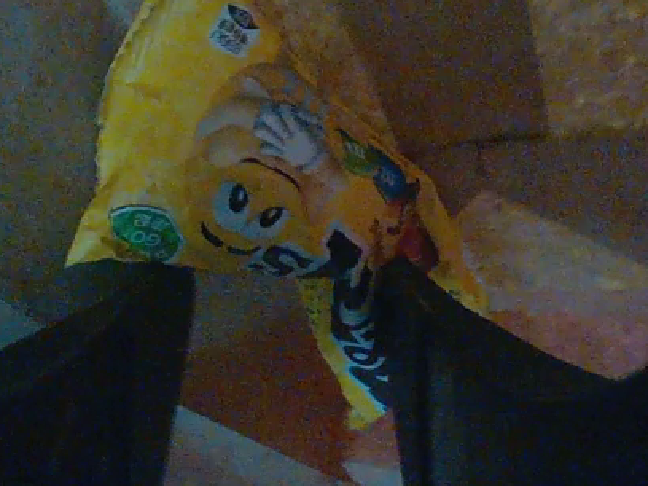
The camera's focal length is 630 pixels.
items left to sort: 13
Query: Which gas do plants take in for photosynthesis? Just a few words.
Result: Carbon dioxide
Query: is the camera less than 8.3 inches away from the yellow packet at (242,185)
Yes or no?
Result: yes
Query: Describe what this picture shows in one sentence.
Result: A dim, grainy close-up of a crumpled yellow packet with a cartoon face and a raised white-gloved hand on it, between two dark gripper fingers over a patterned surface.
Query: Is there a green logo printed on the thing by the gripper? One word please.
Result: Yes
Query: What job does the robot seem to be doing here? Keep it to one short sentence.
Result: It seems to be picking up or handling a yellow packet.
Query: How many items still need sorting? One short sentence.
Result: There are 13 items left to sort.
